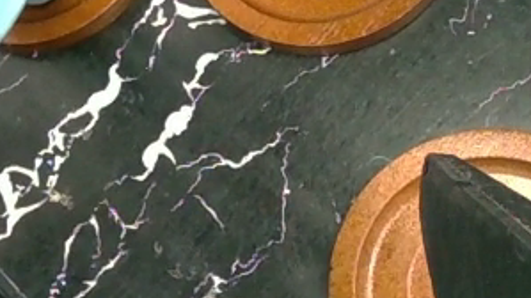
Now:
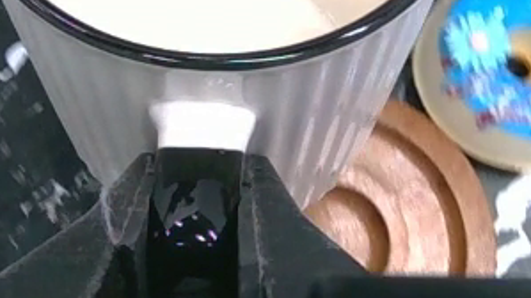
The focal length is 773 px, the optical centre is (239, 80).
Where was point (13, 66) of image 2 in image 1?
[149, 166]
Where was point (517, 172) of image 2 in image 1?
out of view
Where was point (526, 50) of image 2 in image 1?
out of view
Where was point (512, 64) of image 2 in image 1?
out of view
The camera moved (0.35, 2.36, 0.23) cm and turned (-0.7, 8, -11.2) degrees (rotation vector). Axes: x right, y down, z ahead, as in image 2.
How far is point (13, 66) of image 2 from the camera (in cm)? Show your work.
Match in image 1: (149, 166)
Lens distortion: small
Without the rotation = (149, 166) rotated by (0.7, -8, 11.2) degrees = (23, 128)
Shift in y = 128 − 66 = 62 px
Pixels from centre = 128 − 80 = 48 px
Depth = (focal length × move down − pixels from centre × move ahead) / shift = (773 × 2.36 − 48 × 0.23) / 62 = (1824.28 − 11.04) / 62 = 1813.24 / 62 = 29.2 cm
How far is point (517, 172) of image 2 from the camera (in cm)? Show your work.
Match in image 1: out of view, so can't triangulate
Depth by eye ≈ 27.1 cm
